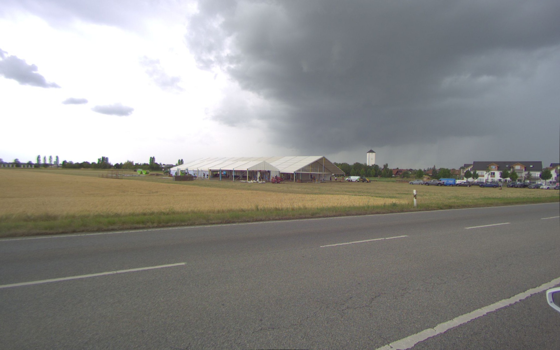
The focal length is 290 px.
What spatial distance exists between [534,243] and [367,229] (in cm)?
387

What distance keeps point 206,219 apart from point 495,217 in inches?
452

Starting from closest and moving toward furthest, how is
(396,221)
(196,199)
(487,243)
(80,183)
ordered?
(487,243) < (396,221) < (196,199) < (80,183)

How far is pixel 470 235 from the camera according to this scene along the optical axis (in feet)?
25.1

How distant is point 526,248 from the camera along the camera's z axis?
6.36 metres

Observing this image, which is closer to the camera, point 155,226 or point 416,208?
point 155,226

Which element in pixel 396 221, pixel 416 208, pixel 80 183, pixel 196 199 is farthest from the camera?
pixel 80 183

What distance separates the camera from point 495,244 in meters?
6.72

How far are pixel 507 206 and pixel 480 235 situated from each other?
1173 cm

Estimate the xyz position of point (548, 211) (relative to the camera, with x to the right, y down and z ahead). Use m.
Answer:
(13.14, 1.63, 14.16)

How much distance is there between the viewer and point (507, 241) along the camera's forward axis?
705 cm

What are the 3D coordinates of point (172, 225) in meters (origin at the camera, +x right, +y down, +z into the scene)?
(-3.36, 1.41, 8.80)

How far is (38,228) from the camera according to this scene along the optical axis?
7.47 metres

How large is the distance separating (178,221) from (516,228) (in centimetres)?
1063

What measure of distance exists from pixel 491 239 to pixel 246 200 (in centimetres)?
1152

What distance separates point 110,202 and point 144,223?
20.5ft

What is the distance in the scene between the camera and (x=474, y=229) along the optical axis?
8.56 m

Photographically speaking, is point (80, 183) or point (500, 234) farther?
point (80, 183)

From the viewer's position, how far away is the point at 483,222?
10.2m

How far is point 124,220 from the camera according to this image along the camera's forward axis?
28.4 ft

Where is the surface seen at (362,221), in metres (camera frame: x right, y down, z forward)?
(2.73, 1.46, 9.80)

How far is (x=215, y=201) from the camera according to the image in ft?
51.7

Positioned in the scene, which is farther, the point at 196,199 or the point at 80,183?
the point at 80,183
